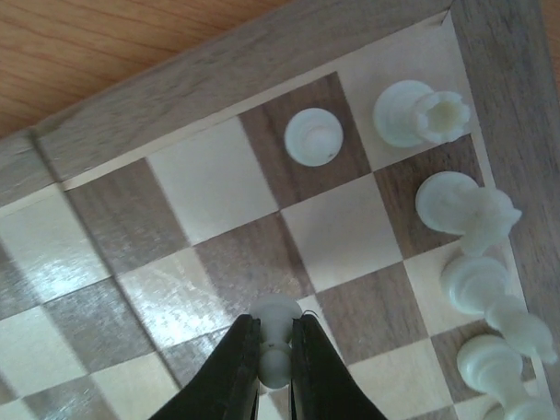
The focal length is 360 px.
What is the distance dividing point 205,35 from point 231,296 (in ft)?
0.287

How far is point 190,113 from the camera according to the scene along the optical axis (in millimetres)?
102

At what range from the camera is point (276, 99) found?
10.1 centimetres

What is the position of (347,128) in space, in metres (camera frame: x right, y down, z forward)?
(0.019, -0.023, 0.103)

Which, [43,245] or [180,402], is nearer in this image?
[180,402]

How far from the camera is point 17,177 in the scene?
0.352 feet

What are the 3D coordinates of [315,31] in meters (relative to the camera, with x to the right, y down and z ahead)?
(0.010, -0.048, 0.096)

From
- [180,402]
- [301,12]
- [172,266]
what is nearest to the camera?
[180,402]

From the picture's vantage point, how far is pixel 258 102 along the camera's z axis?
0.101 meters

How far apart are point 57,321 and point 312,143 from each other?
105 mm

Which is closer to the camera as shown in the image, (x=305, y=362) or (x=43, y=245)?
(x=305, y=362)

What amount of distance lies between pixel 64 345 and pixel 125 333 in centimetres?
2.3

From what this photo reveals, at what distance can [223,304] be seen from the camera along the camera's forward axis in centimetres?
11.9

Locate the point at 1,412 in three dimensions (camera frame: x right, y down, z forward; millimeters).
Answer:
(-104, 76, 133)

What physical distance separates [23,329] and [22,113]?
0.076 m

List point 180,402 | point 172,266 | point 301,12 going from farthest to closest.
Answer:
1. point 172,266
2. point 301,12
3. point 180,402

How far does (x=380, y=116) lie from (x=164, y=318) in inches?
3.67

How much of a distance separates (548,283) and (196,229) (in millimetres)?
114

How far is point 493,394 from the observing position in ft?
0.370

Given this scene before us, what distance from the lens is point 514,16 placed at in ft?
0.313

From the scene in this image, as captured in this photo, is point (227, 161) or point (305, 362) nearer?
point (305, 362)

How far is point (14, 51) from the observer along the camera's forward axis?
12.1 centimetres

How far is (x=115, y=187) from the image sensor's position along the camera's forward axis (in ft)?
0.355
